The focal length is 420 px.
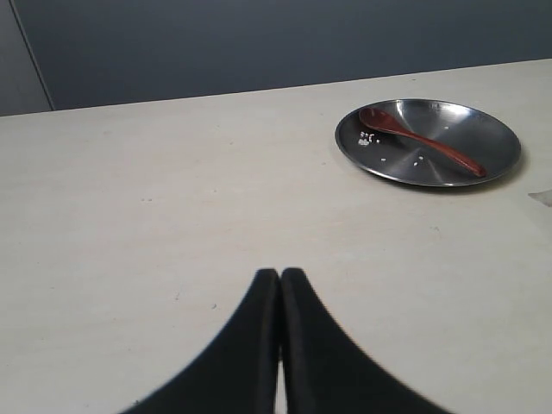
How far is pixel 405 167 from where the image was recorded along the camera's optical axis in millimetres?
456

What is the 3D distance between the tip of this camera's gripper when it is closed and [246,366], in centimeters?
4.9

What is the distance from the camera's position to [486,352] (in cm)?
28.1

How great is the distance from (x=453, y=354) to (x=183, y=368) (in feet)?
0.581

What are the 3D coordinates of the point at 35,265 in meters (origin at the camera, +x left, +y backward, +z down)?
(0.204, -0.368, 0.066)

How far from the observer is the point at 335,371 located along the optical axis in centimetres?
6.9

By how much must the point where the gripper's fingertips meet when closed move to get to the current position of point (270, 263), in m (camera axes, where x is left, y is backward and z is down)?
(0.005, -0.235, 0.032)

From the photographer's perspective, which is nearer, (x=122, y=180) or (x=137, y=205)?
(x=137, y=205)

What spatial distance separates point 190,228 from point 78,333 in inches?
5.00

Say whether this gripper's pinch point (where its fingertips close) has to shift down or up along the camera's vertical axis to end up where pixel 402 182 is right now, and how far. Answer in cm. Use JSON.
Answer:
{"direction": "up", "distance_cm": 3.7}

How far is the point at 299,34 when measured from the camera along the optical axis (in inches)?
31.31

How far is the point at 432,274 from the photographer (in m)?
0.337

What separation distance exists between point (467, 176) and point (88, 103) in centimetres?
69.4

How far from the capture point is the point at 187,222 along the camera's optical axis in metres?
0.404

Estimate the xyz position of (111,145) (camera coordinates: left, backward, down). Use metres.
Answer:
(0.204, -0.536, -0.053)

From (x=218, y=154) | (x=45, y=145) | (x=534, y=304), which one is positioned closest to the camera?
(x=534, y=304)

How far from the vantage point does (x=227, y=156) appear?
0.501 metres

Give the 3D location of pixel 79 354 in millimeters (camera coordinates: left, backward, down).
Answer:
(134, -294, 114)

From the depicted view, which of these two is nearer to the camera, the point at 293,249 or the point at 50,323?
the point at 50,323

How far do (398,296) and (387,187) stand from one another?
14.2cm

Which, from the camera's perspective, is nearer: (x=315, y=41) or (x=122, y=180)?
(x=122, y=180)

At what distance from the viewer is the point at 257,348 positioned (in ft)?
0.252

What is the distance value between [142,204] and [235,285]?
151 millimetres

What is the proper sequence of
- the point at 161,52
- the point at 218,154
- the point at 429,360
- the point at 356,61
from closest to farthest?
the point at 429,360, the point at 218,154, the point at 161,52, the point at 356,61

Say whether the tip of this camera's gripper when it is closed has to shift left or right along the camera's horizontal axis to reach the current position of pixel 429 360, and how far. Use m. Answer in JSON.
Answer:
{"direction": "right", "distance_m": 0.099}

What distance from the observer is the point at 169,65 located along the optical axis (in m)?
0.795

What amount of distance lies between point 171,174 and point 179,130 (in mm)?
106
